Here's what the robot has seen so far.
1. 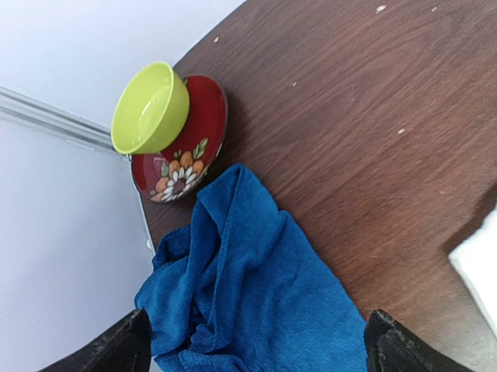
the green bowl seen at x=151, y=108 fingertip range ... 29.5cm
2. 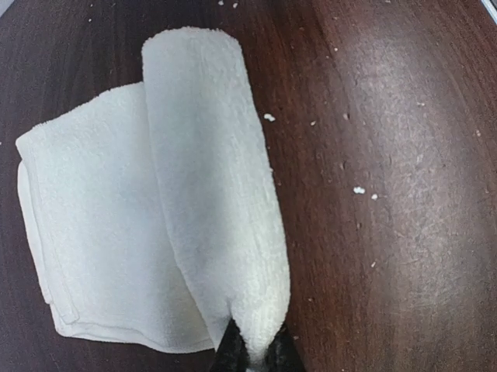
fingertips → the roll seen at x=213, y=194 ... 5.6cm
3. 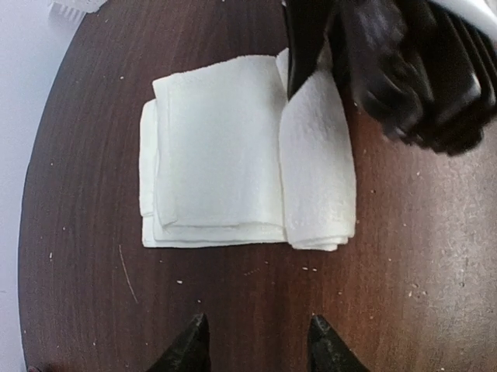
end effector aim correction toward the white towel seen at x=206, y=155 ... 3.6cm left; 3.8cm up
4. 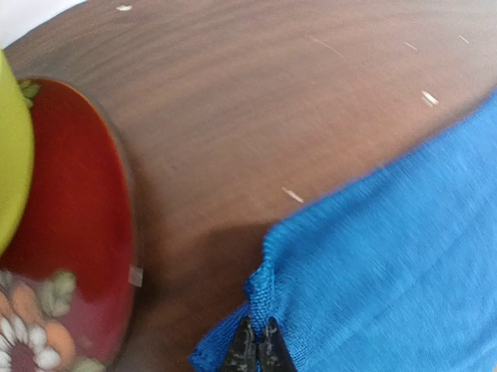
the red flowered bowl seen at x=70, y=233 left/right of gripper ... left
